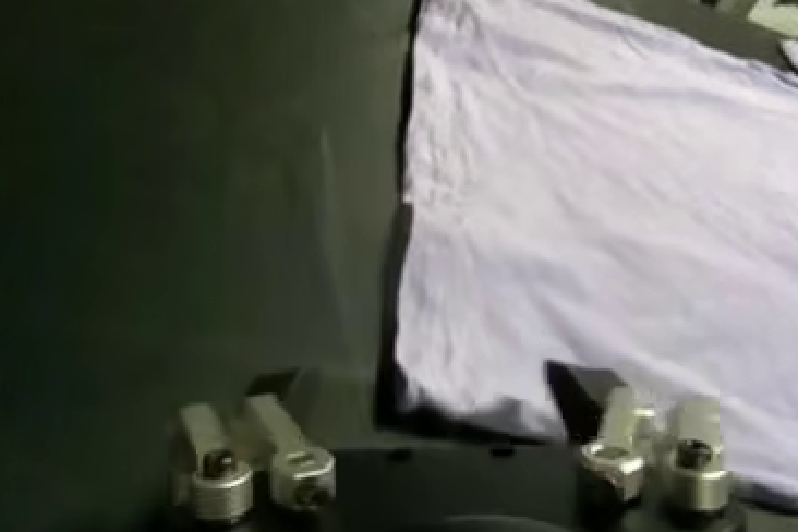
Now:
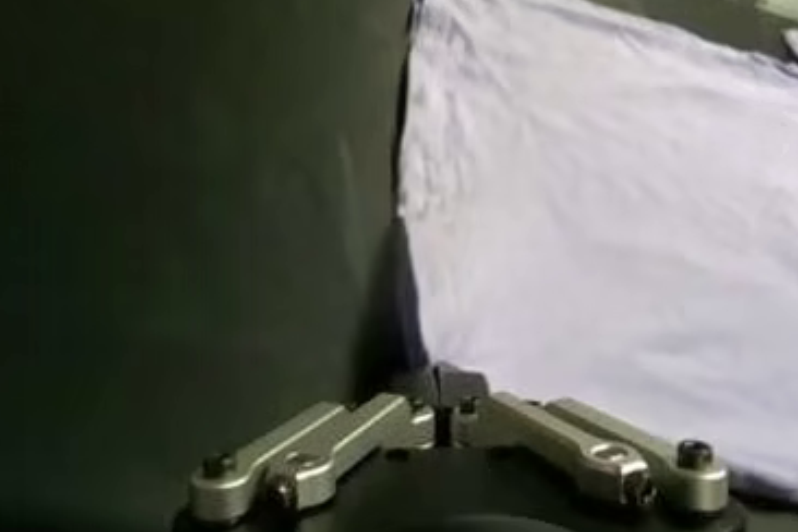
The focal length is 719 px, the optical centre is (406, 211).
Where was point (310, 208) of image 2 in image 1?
[286, 200]
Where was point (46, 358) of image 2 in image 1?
out of view
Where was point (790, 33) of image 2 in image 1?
[787, 44]
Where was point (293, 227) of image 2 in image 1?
[266, 220]
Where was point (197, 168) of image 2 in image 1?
[165, 153]
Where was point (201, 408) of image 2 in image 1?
[154, 414]
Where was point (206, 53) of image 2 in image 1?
[182, 33]
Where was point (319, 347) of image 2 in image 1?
[289, 351]
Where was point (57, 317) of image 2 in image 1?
out of view
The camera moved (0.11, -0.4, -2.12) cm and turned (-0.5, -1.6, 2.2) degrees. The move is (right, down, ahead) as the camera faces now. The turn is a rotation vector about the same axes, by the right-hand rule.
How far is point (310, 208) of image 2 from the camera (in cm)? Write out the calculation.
Match in image 1: (286, 200)
Lens distortion: small
With the camera's turn undone = (286, 200) rotated by (0.5, 1.6, -2.2) degrees = (306, 198)
Shift in y = 198 - 208 = -10 px
Pixels from centre = 198 - 211 = -13 px
Depth = (focal length * move down - pixels from centre * move ahead) / shift = (719 * (-0.4) - (-13) * (-2.12)) / (-10) = (-287.6 - 27.56) / (-10) = -315.16 / (-10) = 31.5 cm
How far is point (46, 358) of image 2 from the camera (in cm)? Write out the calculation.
Match in image 1: out of view, so can't triangulate
Depth by eye: about 22.8 cm
